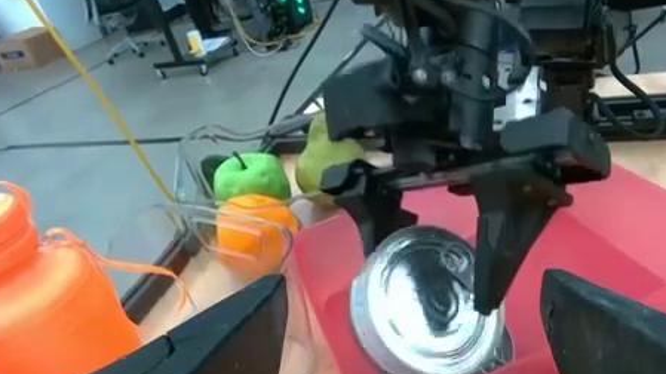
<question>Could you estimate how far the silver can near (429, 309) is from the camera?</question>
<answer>The depth at the silver can near (429, 309) is 0.256 m.</answer>
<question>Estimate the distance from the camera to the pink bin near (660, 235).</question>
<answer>The pink bin near (660, 235) appears at a camera distance of 0.321 m.</answer>
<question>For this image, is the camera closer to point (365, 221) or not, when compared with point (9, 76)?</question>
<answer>yes</answer>
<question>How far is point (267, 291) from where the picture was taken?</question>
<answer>From the viewpoint of this photo, point (267, 291) is 0.095 m away.</answer>
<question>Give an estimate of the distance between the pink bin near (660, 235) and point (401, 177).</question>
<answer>Going straight from the pink bin near (660, 235) to point (401, 177) covers 0.194 m.</answer>
